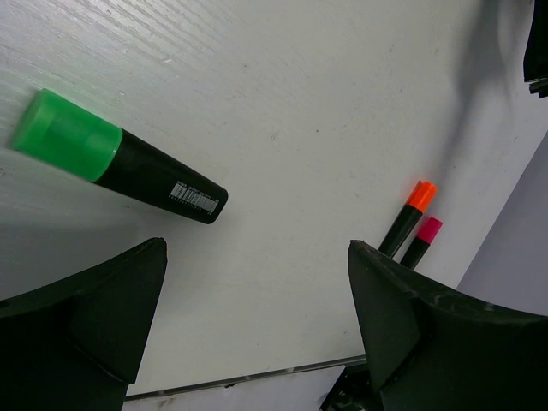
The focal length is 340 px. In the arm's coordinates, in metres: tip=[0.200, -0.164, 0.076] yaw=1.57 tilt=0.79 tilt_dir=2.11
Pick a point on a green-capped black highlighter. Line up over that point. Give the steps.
Green-capped black highlighter: pixel (116, 158)
Spot straight below the gripper: (195, 204)
Error right in the picture ≈ -0.036 m
Error up in the picture ≈ 0.035 m
Picture right, in the arm's axes = (cos(yaw), sin(yaw)) = (cos(1.57), sin(1.57)) = (0.001, 1.000)
Picture up, in the arm's axes = (-sin(yaw), cos(yaw)) = (-1.000, 0.001)
Move = error right * picture right + error up * picture up = -0.036 * (0.001, 1.000) + 0.035 * (-1.000, 0.001) = (-0.035, -0.036) m
Target = tip + move = (0.200, -0.164) + (-0.035, -0.036) = (0.165, -0.200) m
Length of the move = sqrt((-0.035)^2 + (-0.036)^2) = 0.050 m
Already lined up (within 0.02 m)? 0.050 >= 0.02, so no
